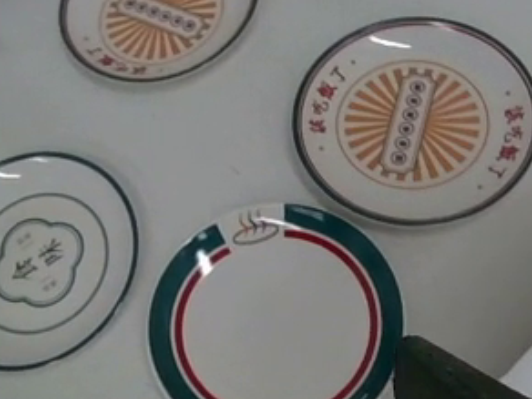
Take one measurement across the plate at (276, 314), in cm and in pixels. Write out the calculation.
Real size ≈ 17.4 cm
Opposite edges: (150, 327), (401, 327)
Size in pixels = 401 − 150 = 251 px
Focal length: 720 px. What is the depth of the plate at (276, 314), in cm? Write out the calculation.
Depth = focal length × real size / size in pixels = 720 × 17.4 / 251 = 49.9 cm
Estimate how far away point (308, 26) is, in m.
0.598
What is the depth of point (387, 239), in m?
0.518
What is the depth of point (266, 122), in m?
0.572
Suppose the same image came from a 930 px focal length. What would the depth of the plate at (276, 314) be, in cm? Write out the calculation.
Depth = focal length × real size / size in pixels = 930 × 17.4 / 251 = 64.5 cm
